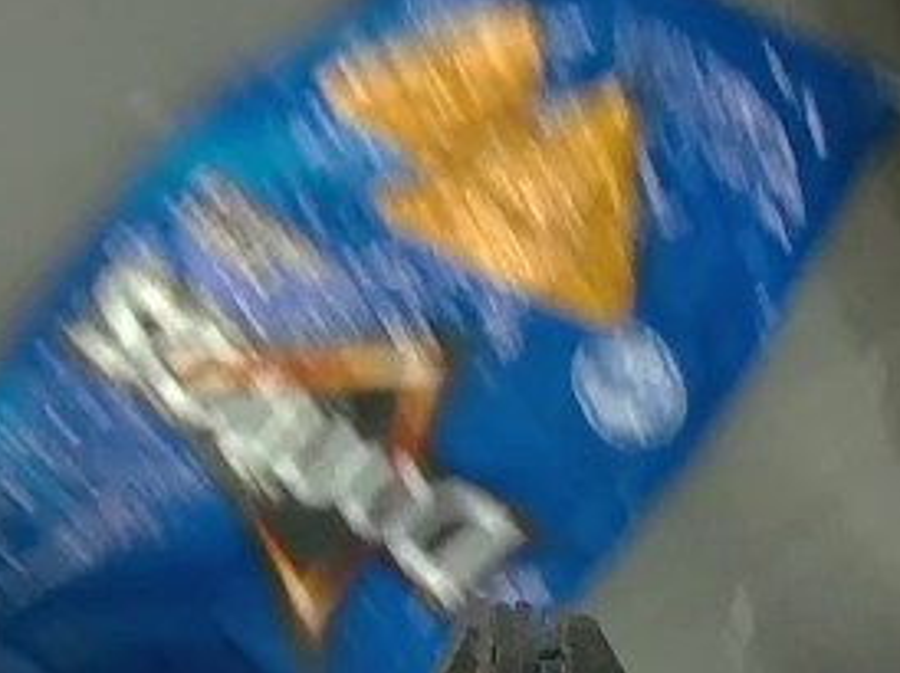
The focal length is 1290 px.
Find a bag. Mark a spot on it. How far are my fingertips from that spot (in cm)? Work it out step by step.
Where the fingertips would meet: pixel (532, 631), depth ≈ 14.9 cm
Bag: pixel (395, 336), depth ≈ 36.5 cm
Forward = object depth − fingertip depth = 36.5 − 14.9 = 21.6 cm
Right of the fingertips ≈ -4.3 cm
Down from the fingertips ≈ -5.7 cm
Straight-line distance = √(forward² + right² + down²) = √(21.6² + (-4.3)² + (-5.7)²) = 22.7 cm
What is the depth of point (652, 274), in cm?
37.2
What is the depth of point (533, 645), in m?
0.126
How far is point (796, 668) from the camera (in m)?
0.392
